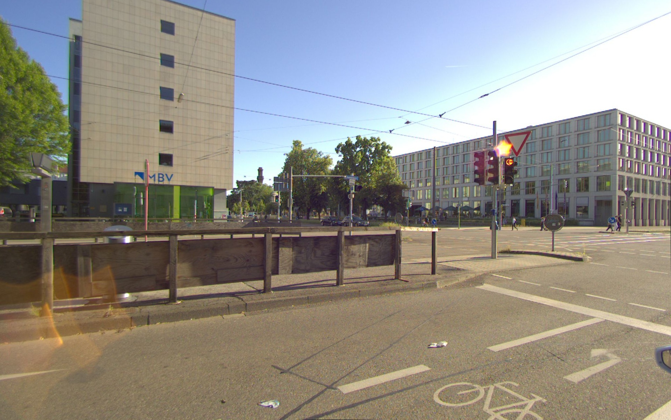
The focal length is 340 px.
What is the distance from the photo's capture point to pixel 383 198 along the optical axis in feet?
199

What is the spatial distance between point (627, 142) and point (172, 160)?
8751cm

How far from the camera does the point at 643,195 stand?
7768cm

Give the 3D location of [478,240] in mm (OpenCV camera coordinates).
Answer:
(7785, 1460, 19002)

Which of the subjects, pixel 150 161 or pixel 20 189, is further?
pixel 20 189

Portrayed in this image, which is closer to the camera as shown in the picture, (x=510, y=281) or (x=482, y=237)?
(x=510, y=281)

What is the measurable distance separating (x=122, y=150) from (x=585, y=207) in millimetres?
84418

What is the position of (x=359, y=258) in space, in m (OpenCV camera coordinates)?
(0.43, 0.88, 6.82)

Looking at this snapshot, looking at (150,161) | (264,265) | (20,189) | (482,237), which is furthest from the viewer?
(20,189)

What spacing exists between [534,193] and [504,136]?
7651 centimetres

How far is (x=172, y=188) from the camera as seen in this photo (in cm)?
3197

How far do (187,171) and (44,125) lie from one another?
12.8 meters

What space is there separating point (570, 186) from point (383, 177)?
47.1 m

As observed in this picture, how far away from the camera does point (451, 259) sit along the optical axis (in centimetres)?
1032

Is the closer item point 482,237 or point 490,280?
point 490,280

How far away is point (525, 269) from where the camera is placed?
906cm

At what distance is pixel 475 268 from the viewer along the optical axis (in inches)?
353

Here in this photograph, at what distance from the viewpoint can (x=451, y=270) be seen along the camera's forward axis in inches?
328

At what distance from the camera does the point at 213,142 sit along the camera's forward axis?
125ft

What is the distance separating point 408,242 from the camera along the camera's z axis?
17.2m

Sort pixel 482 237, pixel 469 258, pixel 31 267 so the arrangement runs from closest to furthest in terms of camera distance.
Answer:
1. pixel 31 267
2. pixel 469 258
3. pixel 482 237

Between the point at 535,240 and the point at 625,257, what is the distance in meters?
7.64

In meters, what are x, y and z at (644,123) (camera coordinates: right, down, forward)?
(69.14, -19.34, 77.49)
